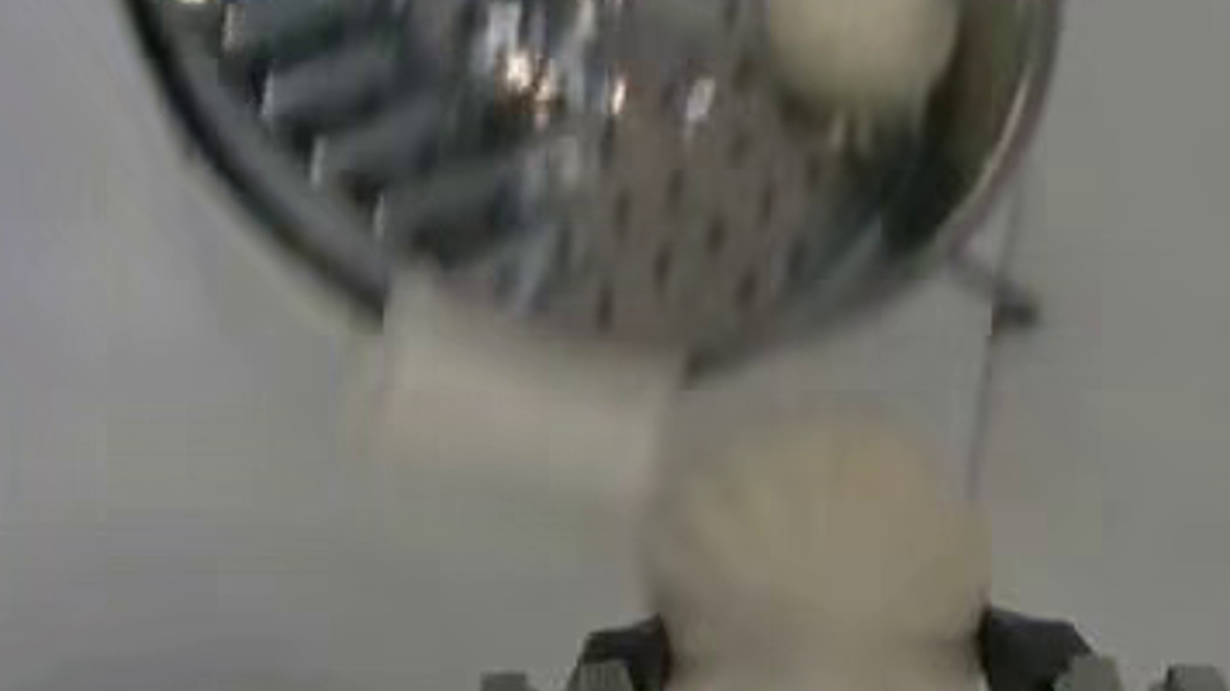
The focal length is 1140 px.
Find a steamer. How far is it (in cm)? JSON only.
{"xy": [571, 25], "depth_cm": 39.1}
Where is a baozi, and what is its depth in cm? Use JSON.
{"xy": [813, 540], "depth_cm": 23.3}
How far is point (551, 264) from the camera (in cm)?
37.9
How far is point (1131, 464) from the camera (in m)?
0.594
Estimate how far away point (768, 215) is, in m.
0.417
